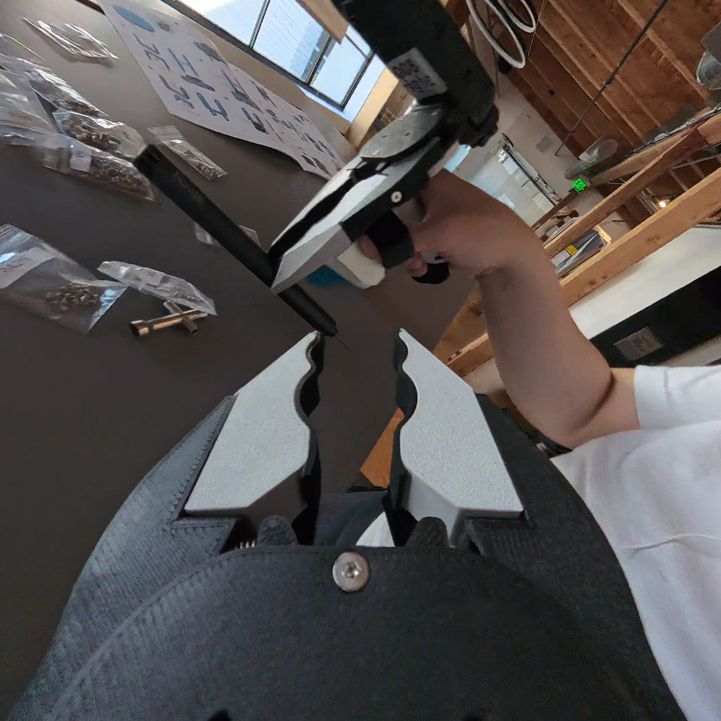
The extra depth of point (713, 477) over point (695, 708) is 5 centimeters.
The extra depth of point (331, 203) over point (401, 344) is 10 centimeters.
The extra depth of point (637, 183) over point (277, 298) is 324 centimeters.
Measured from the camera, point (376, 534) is 22 centimeters away.
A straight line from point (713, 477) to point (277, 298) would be 34 centimeters long.
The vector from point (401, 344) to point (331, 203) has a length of 15 centimeters.
